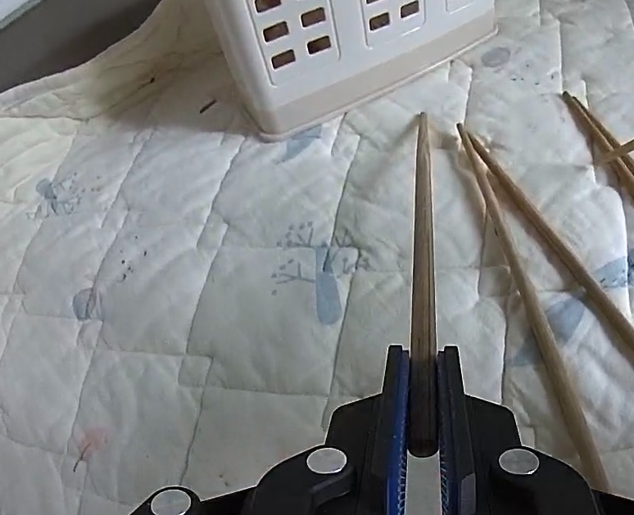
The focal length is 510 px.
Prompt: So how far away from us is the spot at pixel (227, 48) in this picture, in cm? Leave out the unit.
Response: 27.2

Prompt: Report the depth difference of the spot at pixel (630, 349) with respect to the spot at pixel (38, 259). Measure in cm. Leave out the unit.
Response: -11.3

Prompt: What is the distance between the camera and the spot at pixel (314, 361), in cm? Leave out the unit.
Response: 22.9

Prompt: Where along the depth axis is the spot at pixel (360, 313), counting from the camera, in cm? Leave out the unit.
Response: 23.7

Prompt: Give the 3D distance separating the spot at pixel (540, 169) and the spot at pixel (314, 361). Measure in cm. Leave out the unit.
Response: 15.9

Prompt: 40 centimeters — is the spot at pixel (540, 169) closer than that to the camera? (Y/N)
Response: Y

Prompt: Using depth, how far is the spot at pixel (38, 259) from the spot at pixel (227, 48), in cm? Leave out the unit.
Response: 18.6

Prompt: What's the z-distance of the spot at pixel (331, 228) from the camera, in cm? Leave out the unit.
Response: 26.6

